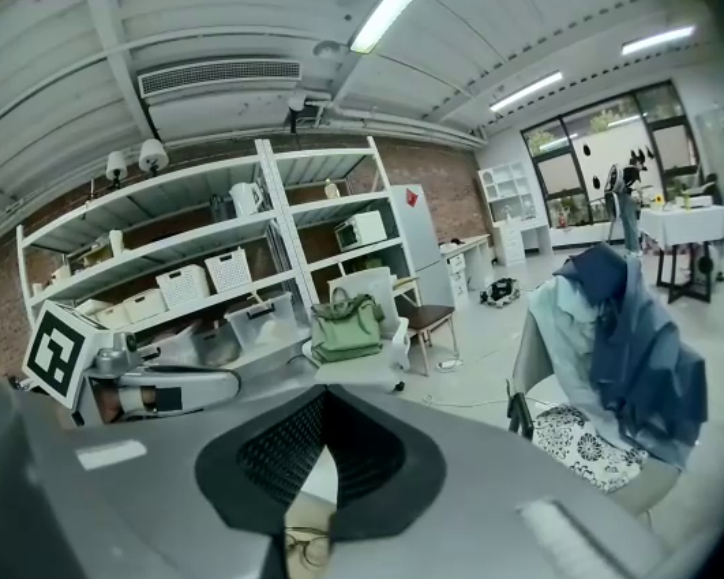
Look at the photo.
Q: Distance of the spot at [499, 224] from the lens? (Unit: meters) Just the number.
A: 3.476
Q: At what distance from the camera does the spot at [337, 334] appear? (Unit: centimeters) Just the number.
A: 118.9
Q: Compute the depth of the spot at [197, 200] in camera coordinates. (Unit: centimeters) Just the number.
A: 132.0
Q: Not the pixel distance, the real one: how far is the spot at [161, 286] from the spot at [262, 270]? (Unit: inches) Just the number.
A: 37.6
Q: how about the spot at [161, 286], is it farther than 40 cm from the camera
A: Yes.
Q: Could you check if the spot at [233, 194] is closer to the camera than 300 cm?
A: Yes.
